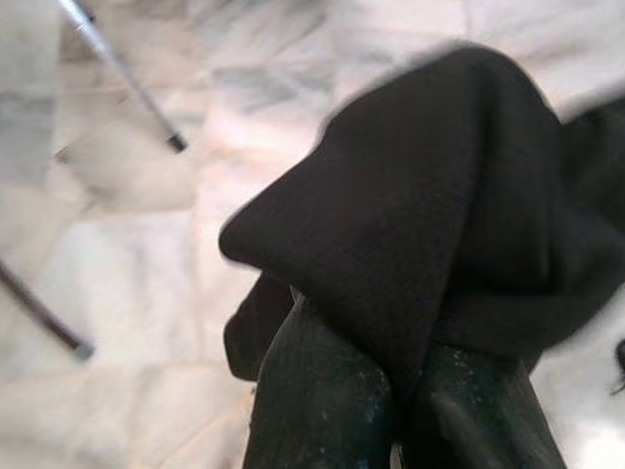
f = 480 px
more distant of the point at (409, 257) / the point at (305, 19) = point at (305, 19)
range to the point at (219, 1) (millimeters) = 1086
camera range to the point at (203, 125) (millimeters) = 967
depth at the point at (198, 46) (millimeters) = 1045
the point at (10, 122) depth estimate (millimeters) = 1043
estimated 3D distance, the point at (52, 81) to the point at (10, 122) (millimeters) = 123
